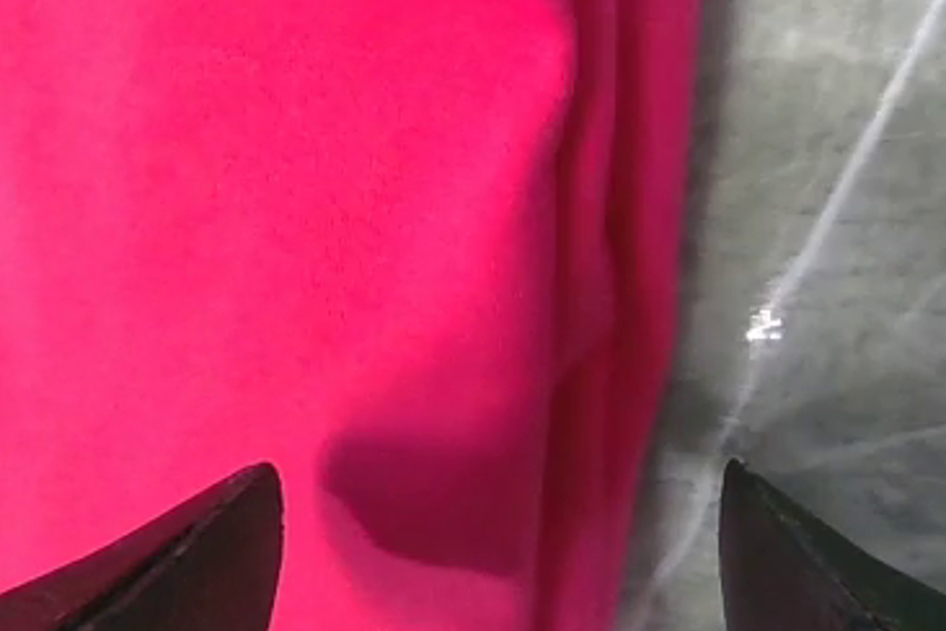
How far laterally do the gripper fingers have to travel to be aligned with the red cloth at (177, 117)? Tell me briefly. About 4.3 cm left, I think.
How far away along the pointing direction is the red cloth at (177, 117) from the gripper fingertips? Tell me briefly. About 3.3 cm, forward only.
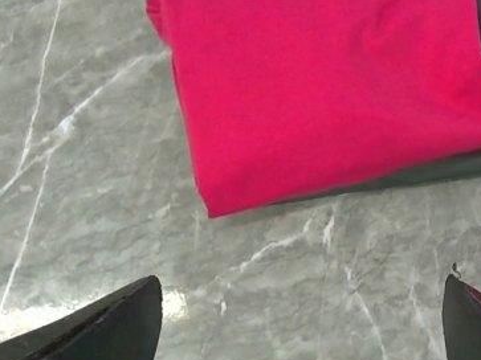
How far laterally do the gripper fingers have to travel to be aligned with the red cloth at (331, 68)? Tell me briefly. About 1.3 cm right, I think.
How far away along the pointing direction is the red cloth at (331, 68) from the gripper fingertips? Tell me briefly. About 22.1 cm, forward only.
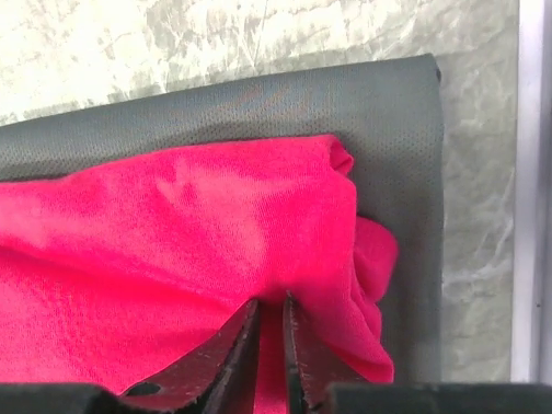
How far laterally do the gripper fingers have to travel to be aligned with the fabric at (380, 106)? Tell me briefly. About 3.5 cm right, I think.
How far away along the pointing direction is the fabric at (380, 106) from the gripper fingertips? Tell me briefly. About 4.2 cm, forward only.
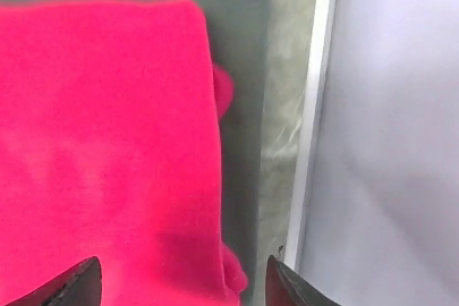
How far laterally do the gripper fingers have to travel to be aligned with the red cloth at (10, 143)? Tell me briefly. About 7.4 cm left, I think.
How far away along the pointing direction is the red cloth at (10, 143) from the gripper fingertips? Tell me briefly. About 6.2 cm, forward only.
